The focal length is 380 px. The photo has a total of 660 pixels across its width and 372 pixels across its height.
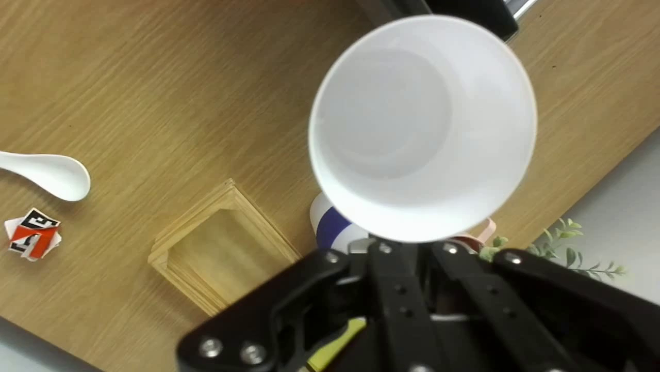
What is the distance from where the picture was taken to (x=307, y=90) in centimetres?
42.7

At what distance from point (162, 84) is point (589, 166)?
0.60 meters

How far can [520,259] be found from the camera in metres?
0.12

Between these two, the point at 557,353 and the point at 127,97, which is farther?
the point at 127,97

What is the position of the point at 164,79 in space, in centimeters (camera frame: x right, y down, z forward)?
(-16.8, -11.1, 38.6)

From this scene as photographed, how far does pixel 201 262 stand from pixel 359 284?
37.5 cm

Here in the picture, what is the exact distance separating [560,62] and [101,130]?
55.9 cm

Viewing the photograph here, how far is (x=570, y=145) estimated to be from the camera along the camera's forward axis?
54.9 cm

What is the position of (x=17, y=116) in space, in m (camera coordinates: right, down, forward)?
(-0.294, -0.067, 0.357)

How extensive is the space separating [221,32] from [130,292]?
1.029ft

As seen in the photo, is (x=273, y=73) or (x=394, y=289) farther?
(x=273, y=73)

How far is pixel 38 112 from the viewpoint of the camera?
1.182ft

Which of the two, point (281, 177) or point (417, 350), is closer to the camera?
point (417, 350)

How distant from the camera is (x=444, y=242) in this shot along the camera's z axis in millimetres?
132

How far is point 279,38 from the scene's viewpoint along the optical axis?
1.320 ft

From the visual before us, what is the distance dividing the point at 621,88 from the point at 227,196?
56.4 cm

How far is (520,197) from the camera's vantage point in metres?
0.56

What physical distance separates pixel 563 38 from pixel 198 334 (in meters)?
0.57

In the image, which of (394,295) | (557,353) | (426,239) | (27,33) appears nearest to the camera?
(557,353)

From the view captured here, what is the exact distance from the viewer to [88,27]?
353mm

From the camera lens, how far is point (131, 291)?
0.45 m

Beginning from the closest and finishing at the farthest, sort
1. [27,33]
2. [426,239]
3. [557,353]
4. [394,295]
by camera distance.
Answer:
[557,353] → [394,295] → [426,239] → [27,33]

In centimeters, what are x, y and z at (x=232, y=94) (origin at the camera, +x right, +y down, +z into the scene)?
(-10.5, -10.1, 40.8)
